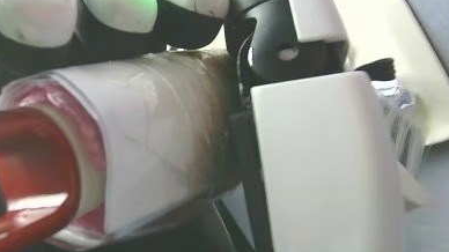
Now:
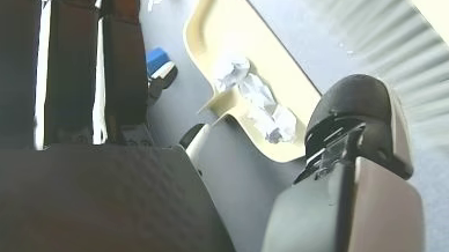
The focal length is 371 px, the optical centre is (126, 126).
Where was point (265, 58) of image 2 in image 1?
[372, 2]
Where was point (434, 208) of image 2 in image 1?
out of view
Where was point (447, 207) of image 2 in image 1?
out of view
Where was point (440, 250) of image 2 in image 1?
out of view
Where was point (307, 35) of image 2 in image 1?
out of view
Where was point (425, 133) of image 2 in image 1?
out of view
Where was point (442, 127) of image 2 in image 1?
out of view
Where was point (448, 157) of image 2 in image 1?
out of view
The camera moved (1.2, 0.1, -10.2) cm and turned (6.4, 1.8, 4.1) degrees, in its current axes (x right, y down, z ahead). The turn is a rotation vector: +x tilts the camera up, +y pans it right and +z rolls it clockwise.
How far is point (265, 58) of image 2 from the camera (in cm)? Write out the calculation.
Match in image 1: (372, 2)
Lens distortion: too large to triangulate
Estimated depth ~ 33.3 cm
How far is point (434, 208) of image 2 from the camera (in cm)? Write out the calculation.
Match in image 1: out of view, so can't triangulate
Estimated depth ~ 25.7 cm
